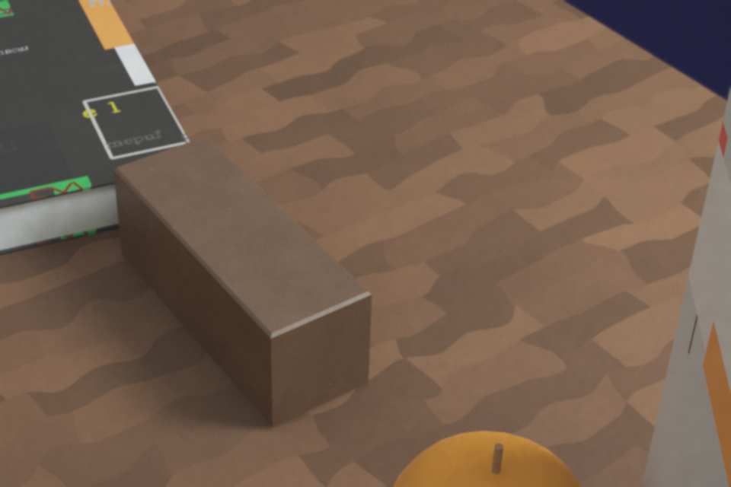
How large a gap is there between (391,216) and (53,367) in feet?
0.511

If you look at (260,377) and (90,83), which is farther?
(90,83)

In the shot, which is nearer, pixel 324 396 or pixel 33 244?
pixel 324 396

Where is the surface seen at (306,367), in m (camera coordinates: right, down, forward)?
(-0.020, 0.042, 0.485)

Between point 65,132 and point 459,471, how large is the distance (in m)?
0.265

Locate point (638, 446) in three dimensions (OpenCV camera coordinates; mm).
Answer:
(95, 71, 492)

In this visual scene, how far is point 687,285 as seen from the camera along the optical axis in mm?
384

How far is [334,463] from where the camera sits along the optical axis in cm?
48.2

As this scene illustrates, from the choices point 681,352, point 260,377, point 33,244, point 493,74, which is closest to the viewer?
point 681,352

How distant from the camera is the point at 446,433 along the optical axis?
49.4 centimetres

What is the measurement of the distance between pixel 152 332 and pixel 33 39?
0.614ft

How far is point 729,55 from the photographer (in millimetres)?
2449

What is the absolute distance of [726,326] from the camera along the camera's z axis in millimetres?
340

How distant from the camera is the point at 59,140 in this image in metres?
0.585

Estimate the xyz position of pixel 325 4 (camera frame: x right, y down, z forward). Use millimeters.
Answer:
(-21, -123, 728)

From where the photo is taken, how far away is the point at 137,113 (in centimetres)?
60.2

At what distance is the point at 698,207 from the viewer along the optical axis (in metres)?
0.601

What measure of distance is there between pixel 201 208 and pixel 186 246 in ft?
0.071

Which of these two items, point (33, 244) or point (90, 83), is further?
point (90, 83)

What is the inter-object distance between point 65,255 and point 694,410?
0.286 meters

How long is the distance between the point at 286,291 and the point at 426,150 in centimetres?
16.5

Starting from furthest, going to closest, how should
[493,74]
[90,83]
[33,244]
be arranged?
[493,74]
[90,83]
[33,244]

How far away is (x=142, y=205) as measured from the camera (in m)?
0.524
